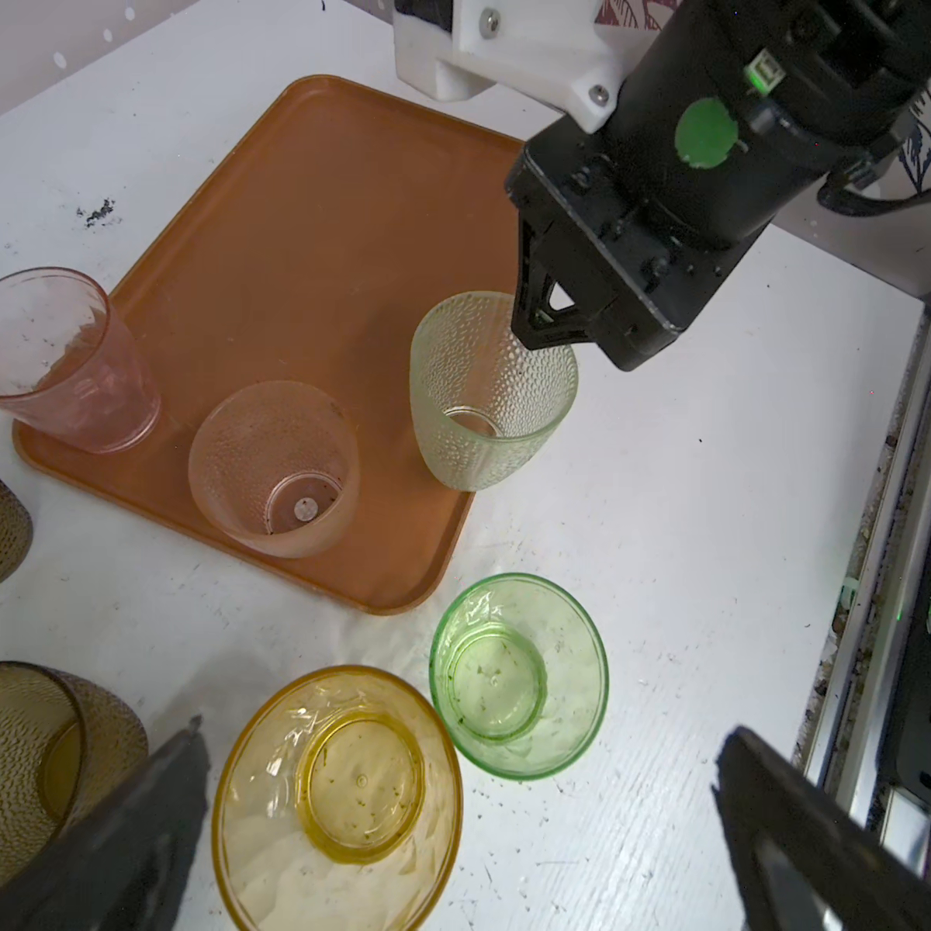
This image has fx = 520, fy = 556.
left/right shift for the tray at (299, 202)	0.121m to the left.
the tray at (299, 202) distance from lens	0.406m.
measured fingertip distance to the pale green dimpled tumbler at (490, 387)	0.205m.
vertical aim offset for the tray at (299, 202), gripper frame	0.069m up.
